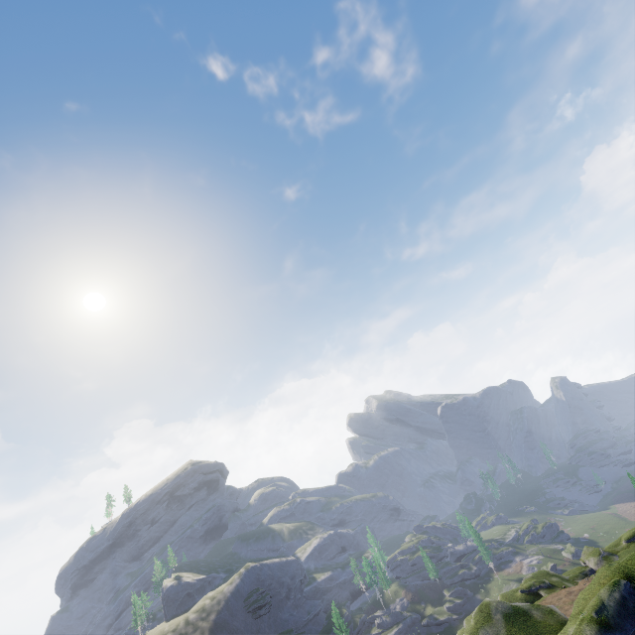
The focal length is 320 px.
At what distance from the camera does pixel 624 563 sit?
25172 millimetres

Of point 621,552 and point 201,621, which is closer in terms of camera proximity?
point 621,552

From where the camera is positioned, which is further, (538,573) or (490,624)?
(538,573)

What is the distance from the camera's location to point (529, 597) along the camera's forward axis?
43156 millimetres

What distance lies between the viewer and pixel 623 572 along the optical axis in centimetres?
2464

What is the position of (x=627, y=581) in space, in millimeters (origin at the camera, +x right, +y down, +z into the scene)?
(23300, 19870, 23859)

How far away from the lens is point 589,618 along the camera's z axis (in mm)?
23203

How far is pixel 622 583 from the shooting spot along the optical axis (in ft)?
77.9

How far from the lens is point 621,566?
82.3 ft

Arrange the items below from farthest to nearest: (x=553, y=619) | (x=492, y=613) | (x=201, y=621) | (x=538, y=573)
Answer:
(x=201, y=621) > (x=538, y=573) > (x=492, y=613) > (x=553, y=619)

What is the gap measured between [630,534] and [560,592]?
19253 mm

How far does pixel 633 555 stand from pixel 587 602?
5.27 m

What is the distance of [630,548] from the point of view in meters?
47.7

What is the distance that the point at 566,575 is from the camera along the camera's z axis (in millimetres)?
46656

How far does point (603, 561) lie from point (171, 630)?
93049 mm

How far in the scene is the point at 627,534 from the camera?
164 feet

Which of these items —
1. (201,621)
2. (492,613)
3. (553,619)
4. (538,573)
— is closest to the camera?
(553,619)

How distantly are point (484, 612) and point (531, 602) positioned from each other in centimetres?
2153

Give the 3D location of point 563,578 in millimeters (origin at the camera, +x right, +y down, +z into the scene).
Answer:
(35046, 37312, 45312)

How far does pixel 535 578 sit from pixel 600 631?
1197 inches

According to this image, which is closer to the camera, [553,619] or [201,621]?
[553,619]

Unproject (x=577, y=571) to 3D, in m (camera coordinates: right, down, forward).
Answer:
(38.22, 37.35, 46.59)

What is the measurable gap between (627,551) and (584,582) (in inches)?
420
